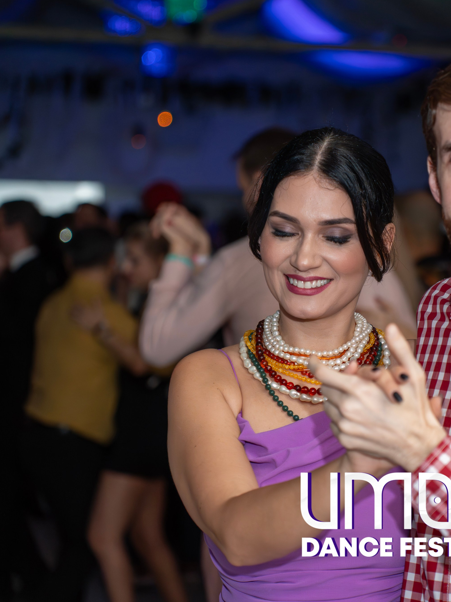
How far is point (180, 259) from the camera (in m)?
4.560
